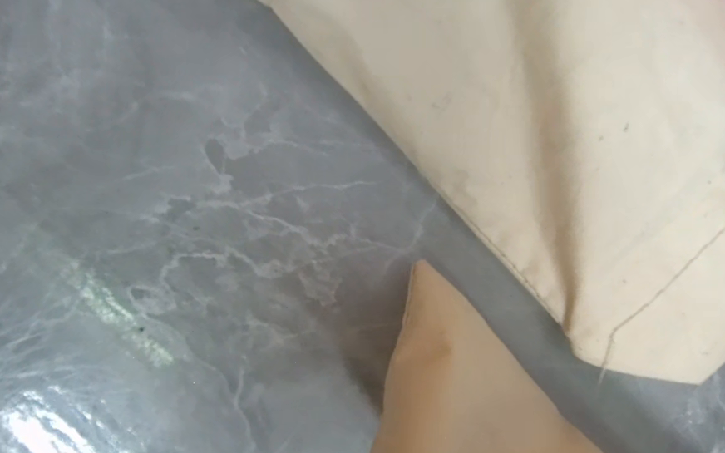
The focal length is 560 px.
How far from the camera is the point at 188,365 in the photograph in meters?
0.139

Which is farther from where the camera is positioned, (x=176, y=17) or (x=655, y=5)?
(x=176, y=17)

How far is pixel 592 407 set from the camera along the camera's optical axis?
0.157 metres

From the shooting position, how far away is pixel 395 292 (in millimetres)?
147

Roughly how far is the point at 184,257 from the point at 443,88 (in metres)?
0.072

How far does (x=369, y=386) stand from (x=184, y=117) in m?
0.078

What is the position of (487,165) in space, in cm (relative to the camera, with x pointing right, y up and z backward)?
(3.1, 1.4, -13.5)

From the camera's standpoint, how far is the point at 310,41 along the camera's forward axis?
0.414ft

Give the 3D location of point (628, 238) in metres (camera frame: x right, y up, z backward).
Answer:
(0.065, -0.003, -0.132)

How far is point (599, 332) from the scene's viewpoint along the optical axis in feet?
0.462

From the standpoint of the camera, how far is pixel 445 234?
15.0 cm

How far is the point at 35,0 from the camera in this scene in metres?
0.134

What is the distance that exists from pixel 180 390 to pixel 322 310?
38 millimetres

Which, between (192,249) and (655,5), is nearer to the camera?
(655,5)

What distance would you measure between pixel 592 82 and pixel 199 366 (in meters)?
0.111

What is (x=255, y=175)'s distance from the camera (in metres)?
0.142

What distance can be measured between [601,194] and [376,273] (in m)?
0.059

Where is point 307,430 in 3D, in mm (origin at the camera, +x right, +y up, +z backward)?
(-14, -49, -143)

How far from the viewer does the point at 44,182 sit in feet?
0.441
